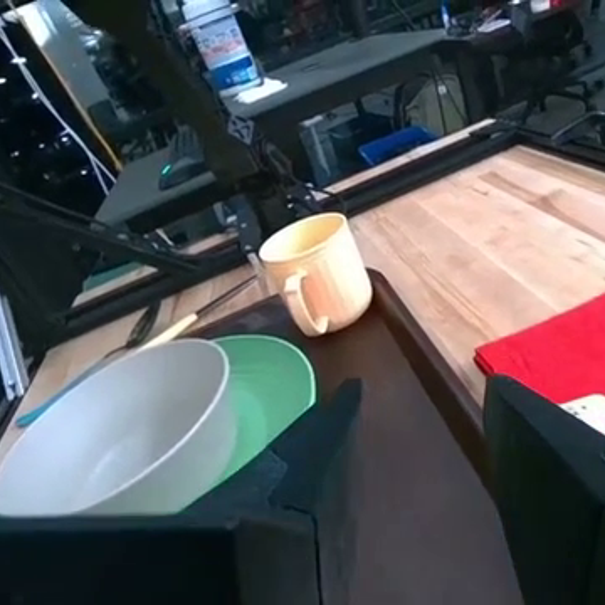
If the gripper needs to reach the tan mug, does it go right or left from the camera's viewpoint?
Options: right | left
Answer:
left
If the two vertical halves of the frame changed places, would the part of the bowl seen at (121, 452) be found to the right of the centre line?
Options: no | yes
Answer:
yes
